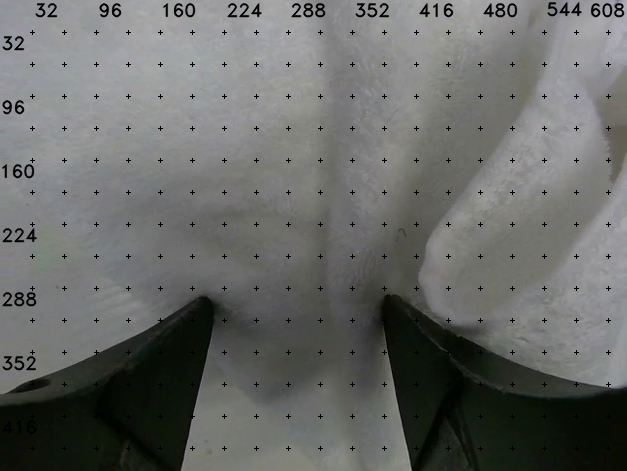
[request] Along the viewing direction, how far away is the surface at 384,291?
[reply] 5.8 inches
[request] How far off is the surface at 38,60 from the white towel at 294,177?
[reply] 3.5 inches
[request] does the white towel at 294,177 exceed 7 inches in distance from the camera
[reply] no
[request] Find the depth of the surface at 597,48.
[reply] 4.6 inches
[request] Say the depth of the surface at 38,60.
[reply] 4.8 inches
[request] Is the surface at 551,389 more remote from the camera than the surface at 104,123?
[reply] no
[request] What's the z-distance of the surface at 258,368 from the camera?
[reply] 6.4 inches
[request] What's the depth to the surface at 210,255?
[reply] 5.7 inches
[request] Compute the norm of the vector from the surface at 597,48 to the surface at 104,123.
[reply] 6.3 inches
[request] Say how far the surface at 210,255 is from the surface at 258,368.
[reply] 2.1 inches
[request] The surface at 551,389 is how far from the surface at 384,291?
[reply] 3.4 inches
